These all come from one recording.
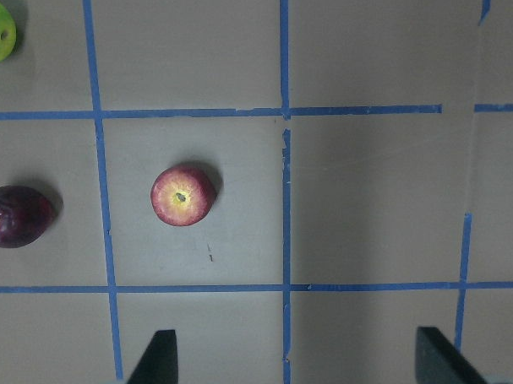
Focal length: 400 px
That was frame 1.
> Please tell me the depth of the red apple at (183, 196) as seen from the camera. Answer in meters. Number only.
0.450
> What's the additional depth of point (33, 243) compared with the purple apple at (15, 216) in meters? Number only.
0.076
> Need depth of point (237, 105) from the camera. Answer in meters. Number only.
0.473
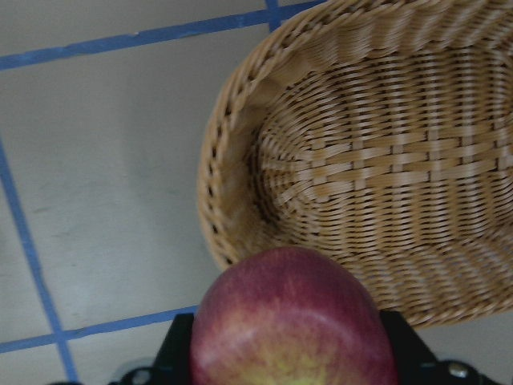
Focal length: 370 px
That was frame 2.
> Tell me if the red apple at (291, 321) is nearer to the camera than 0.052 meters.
no
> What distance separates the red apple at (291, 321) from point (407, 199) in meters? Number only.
0.242
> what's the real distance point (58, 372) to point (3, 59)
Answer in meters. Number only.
0.277
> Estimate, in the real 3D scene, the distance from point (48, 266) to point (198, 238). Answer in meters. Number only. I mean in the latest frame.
0.131
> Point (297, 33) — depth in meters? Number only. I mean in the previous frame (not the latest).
0.450
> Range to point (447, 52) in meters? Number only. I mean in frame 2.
0.303
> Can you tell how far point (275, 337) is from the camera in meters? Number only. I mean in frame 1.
0.540
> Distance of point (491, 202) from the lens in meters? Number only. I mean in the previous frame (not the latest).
0.500
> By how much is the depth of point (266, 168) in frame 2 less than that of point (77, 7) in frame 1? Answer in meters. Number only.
0.142
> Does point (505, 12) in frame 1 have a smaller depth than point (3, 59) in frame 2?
no
